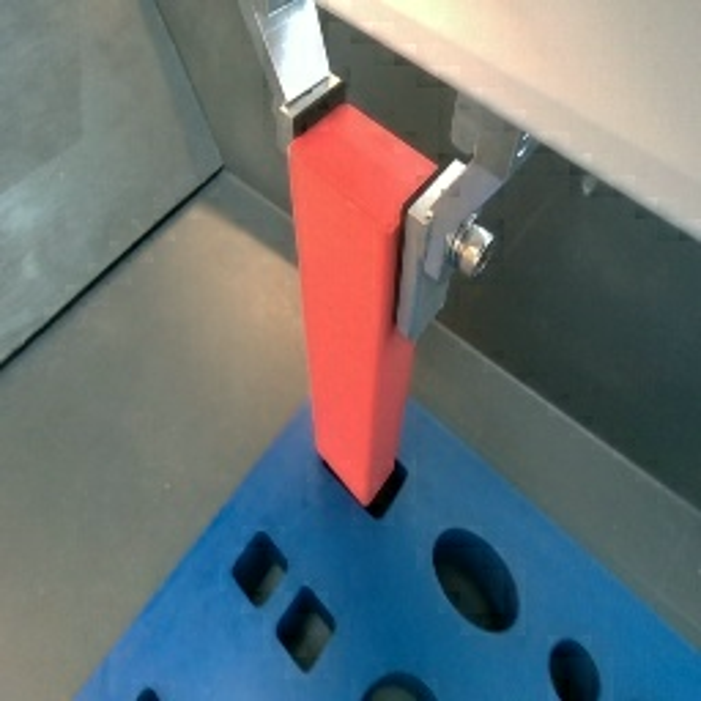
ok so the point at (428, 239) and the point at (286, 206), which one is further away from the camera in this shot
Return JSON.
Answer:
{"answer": "point at (286, 206)"}
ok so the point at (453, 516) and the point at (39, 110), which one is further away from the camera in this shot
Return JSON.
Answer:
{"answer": "point at (39, 110)"}
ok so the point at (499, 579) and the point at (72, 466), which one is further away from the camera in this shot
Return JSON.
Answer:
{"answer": "point at (72, 466)"}
